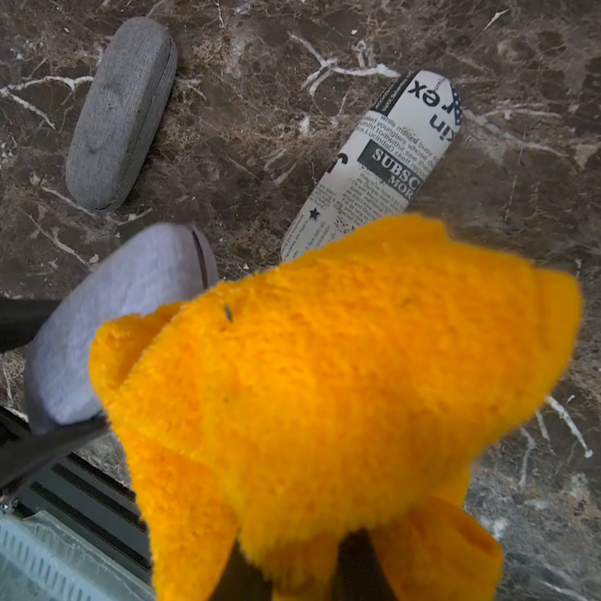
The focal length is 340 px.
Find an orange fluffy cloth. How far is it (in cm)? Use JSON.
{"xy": [308, 399], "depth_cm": 6.6}
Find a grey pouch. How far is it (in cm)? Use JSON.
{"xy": [128, 94], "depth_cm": 28.7}
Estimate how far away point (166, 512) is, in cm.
8.1
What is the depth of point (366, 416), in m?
0.066
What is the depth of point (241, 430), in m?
0.070
